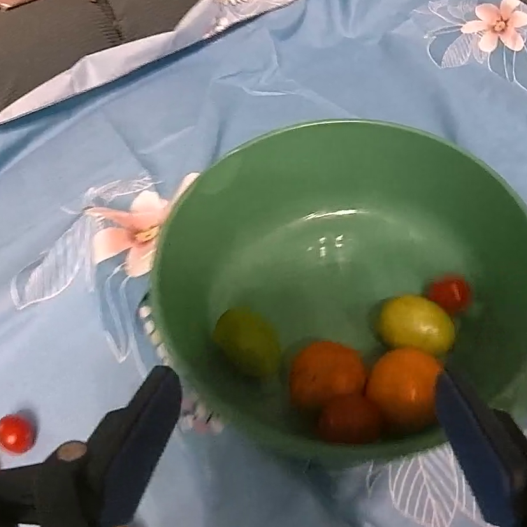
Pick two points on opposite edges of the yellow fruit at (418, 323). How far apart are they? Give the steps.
Actual size ≈ 4.6 cm
Edges: (378, 316), (455, 331)
Size in pixels = sqrt((455 - 378)^2 + (331 - 316)^2) = 78 px
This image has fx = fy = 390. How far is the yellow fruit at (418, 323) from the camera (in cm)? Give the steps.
Distance = focal length * actual size / size in pixels = 390 * 4.6 / 78 = 23.0 cm
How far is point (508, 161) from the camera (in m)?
0.355
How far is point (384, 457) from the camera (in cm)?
13.2
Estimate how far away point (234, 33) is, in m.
0.473
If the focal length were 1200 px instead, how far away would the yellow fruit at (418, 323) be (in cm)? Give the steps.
Distance = focal length * actual size / size in pixels = 1200 * 4.6 / 78 = 70.8 cm
